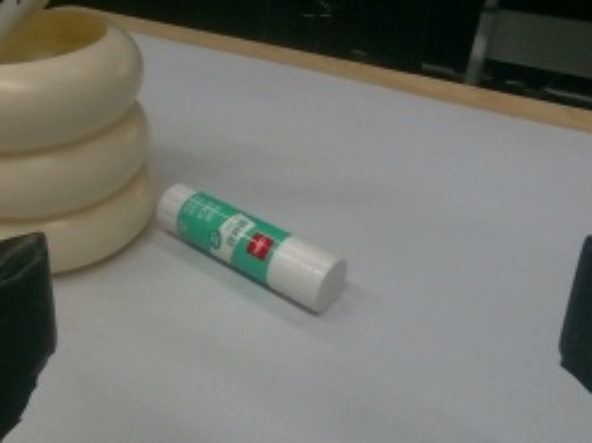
What depth does the camera see the green-and-white glue stick at column 250, row 247 at (cm)? Format: JSON
Answer: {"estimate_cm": 23}
If I drew a straight line from the spot at pixel column 468, row 353 to the spot at pixel column 250, row 154, how long would it be (cm)? Format: JSON
Answer: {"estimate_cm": 18}
Depth estimate for the spot at pixel column 250, row 154, please. Report lengths in cm. Format: JSON
Answer: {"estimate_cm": 34}
Work out whether the spot at pixel column 341, row 314 or the spot at pixel column 168, row 441 is the more distant one. Format: JSON
Answer: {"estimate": "spot at pixel column 341, row 314"}
In three-dimensional space, how far apart are the green-and-white glue stick at column 250, row 247 and the cream ribbed holder at column 27, row 132 (cm)? Format: JSON
Answer: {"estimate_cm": 10}
From the camera's point of view, is the spot at pixel column 61, row 276 or the cream ribbed holder at column 27, row 132 farther away? Format: JSON
Answer: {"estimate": "spot at pixel column 61, row 276"}
What's the distance from my viewpoint to the spot at pixel column 355, row 108 (cm)? Format: JSON
Answer: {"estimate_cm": 40}
